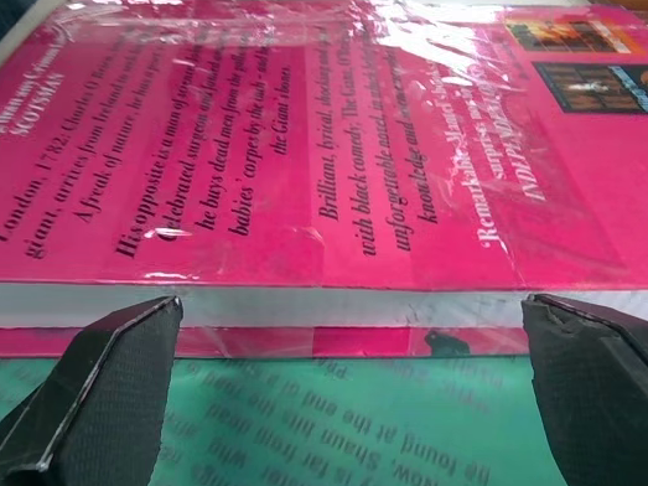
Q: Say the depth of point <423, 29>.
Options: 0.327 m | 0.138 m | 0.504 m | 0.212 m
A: 0.212 m
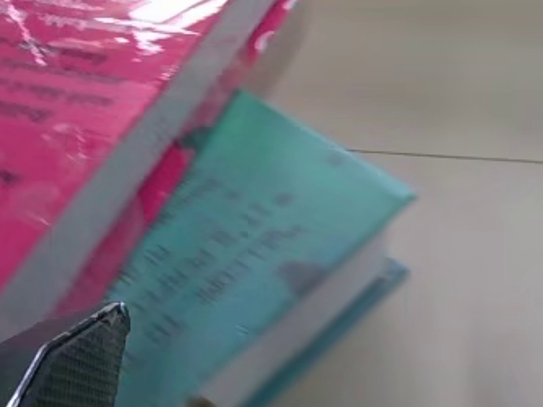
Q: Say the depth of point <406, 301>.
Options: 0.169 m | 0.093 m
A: 0.169 m
